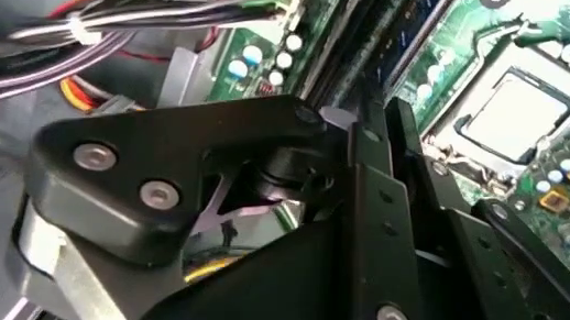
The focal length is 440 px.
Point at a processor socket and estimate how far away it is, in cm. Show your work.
Location: (525, 99)
Edge pixels: (475, 164), (556, 58)
Size in pixels = √((556 − 475)² + (164 − 58)²) = 133 px
Physical size ≈ 5.6 cm
Distance from the camera = focal length × physical size ÷ size in pixels = 440 × 5.6 ÷ 133 = 18.5 cm
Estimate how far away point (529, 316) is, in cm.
8.0
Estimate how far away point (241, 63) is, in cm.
17.9
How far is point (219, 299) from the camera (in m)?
0.063
